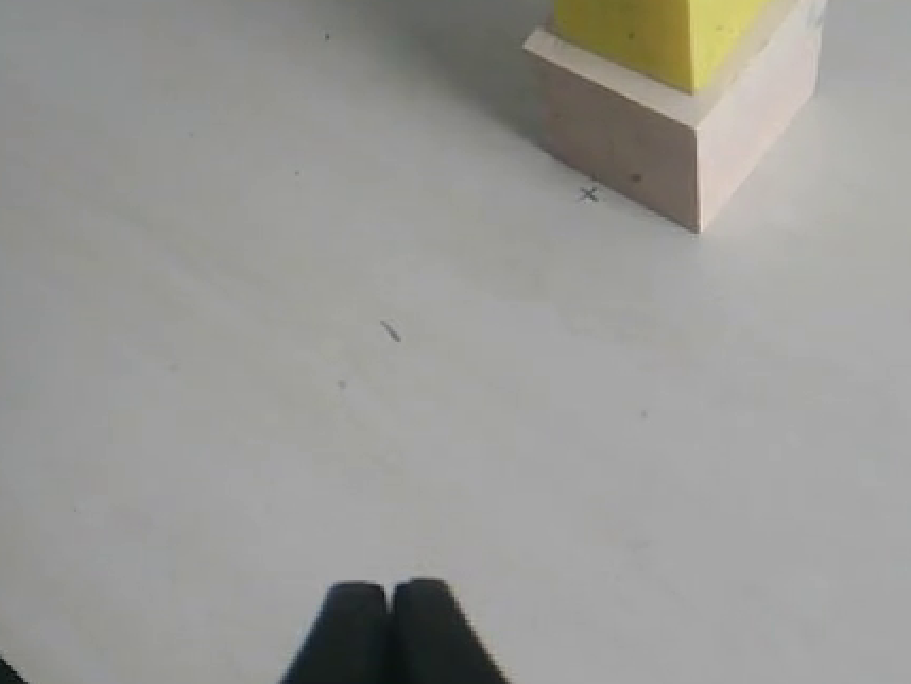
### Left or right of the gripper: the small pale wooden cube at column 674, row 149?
right

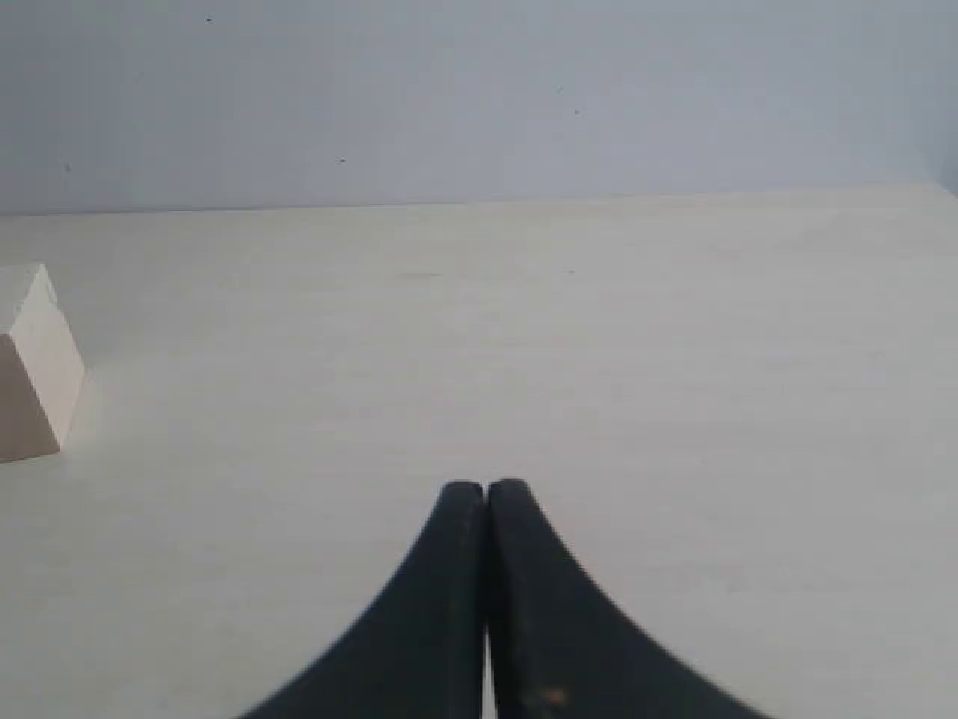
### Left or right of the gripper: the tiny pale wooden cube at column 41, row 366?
left

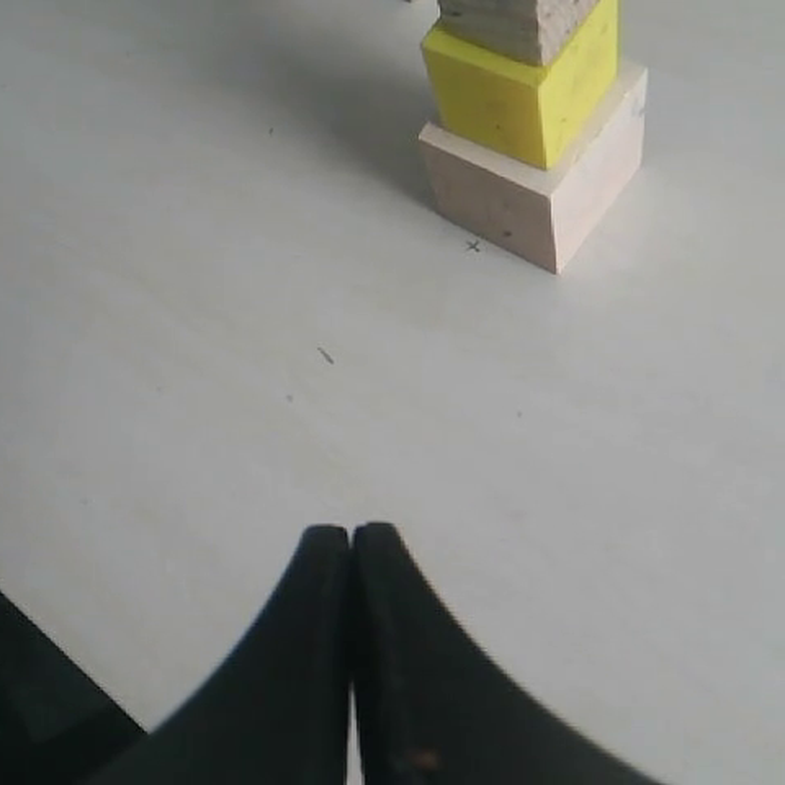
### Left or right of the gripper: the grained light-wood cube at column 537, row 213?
right

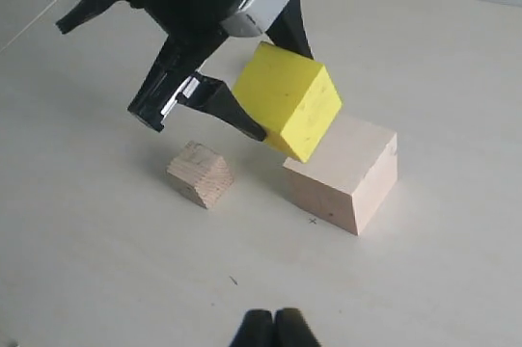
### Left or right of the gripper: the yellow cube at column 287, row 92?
right

